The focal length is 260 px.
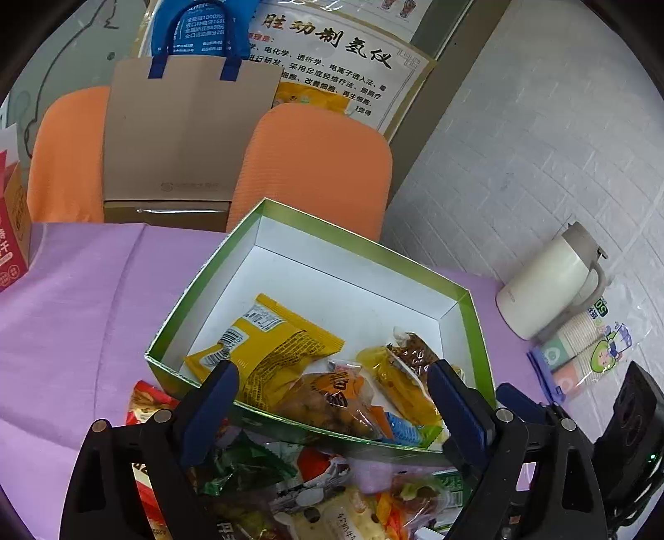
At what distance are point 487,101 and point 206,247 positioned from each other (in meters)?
0.884

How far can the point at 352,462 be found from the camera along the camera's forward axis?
177 mm

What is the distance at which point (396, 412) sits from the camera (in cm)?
21.8

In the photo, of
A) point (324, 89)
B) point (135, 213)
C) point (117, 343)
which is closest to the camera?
point (117, 343)

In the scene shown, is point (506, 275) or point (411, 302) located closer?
point (411, 302)

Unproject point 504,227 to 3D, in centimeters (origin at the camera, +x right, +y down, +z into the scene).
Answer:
(44.8, -17.1, 54.4)

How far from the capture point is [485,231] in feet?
1.980

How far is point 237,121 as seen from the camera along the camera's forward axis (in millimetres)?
460

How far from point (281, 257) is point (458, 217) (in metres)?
0.619

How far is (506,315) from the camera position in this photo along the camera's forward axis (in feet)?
1.401

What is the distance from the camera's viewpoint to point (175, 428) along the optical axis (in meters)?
0.060

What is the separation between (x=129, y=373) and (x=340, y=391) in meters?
0.169

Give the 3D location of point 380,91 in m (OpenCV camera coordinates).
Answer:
(0.158, -0.668, 0.649)

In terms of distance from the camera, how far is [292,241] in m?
0.289

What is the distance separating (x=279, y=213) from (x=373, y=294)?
15.2 cm

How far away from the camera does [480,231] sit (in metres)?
0.619

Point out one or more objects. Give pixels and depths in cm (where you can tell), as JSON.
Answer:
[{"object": "white jug", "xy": [551, 282], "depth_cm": 34.3}, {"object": "yellow pack", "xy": [274, 353], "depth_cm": 17.4}, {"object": "purple cloth", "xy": [74, 299]}, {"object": "green box", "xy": [466, 299], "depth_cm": 29.4}]

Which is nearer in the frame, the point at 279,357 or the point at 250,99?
the point at 279,357
